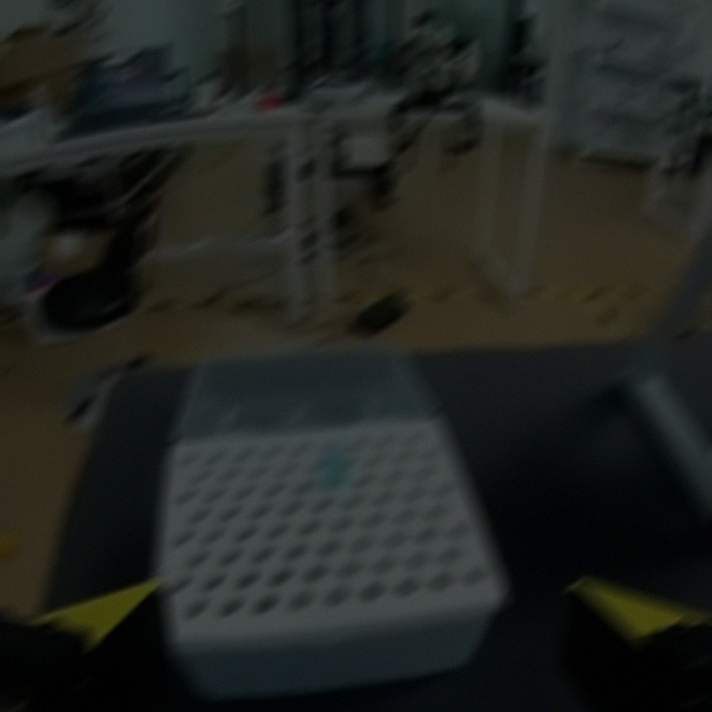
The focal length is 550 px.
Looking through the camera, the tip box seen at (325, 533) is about 21.0 cm away.
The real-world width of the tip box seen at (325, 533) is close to 13.2 cm.
